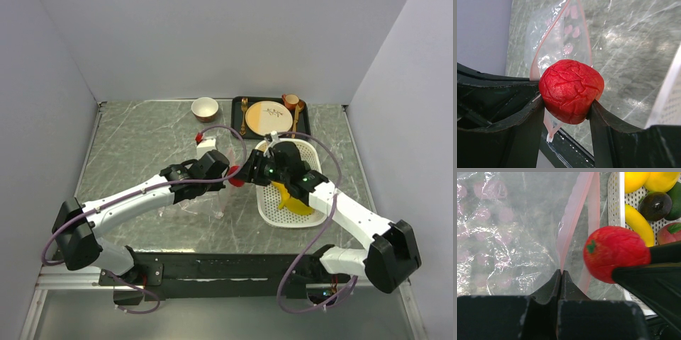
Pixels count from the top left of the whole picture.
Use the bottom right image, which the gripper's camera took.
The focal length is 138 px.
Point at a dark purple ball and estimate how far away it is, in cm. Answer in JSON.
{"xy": [654, 205], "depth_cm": 29.4}
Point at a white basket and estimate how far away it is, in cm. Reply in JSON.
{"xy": [615, 207], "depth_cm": 26.6}
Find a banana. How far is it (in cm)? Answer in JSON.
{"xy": [639, 224], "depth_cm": 31.1}
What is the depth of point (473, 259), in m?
0.265
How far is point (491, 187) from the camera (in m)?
0.262
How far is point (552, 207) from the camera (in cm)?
29.5
